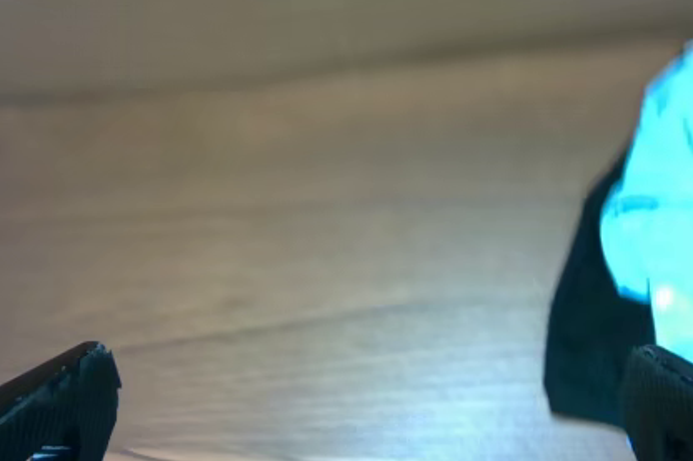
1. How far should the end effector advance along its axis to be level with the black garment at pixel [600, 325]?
9.5 in
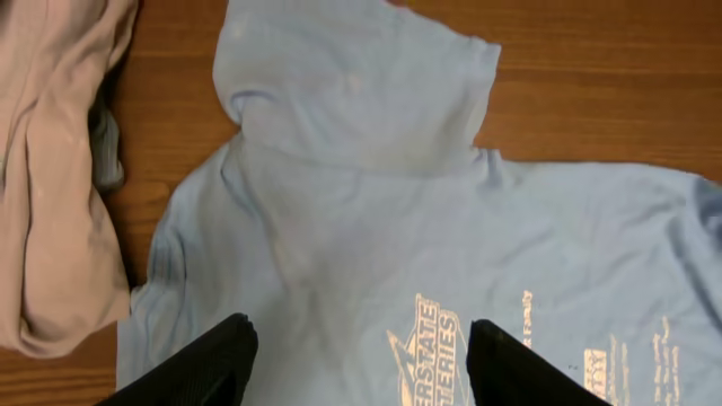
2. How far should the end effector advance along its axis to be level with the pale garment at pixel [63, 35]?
5.6 in
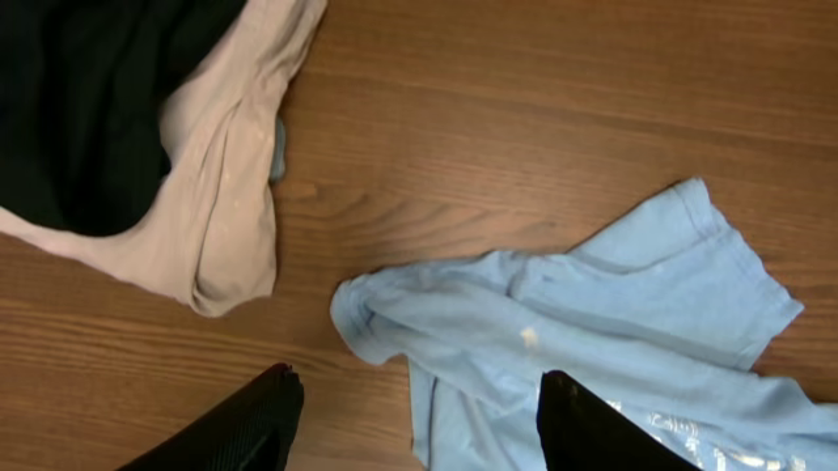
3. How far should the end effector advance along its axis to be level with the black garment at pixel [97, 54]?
6.3 in
